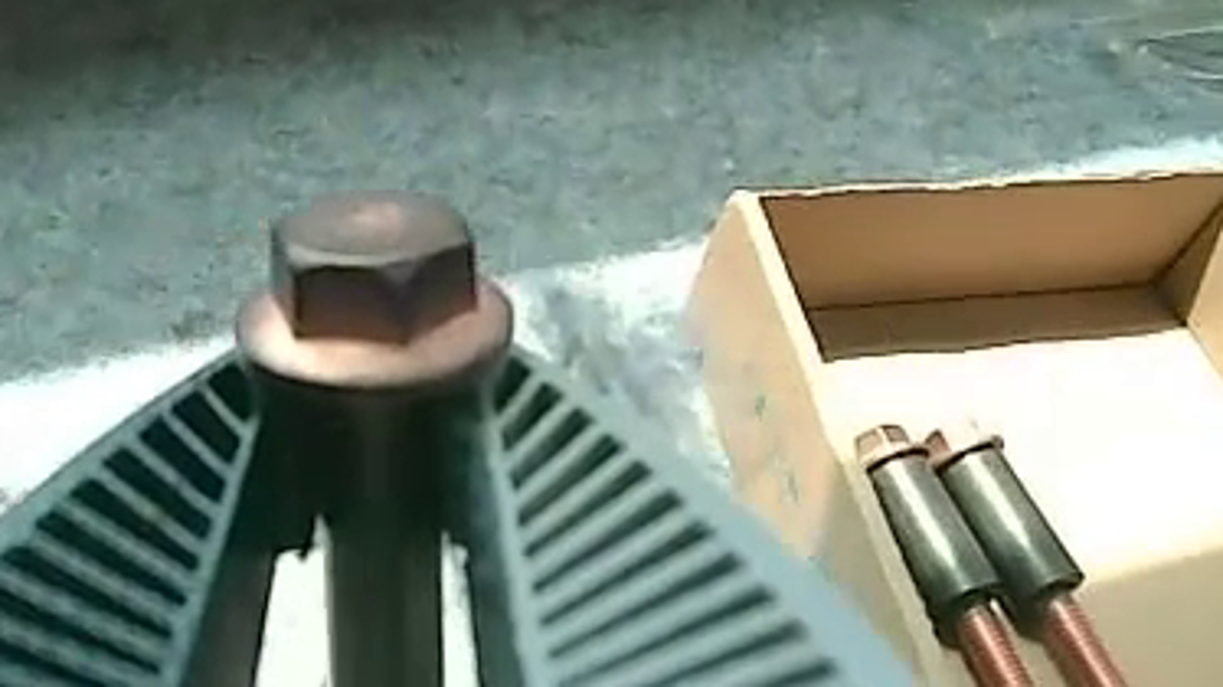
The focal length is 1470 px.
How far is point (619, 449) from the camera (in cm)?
10.4
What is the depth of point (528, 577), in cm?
9.5
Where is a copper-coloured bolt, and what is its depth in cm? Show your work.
Location: (1038, 570)
Opposite edges: (1004, 598), (1073, 561)
Apparent size = sqrt((1073 - 1004)**2 + (598 - 561)**2) = 78 px
Real size ~ 1.7 cm
Distance from the camera = focal length * real size / apparent size = 1470 * 1.7 / 78 = 32.0 cm
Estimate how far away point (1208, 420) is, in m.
0.389
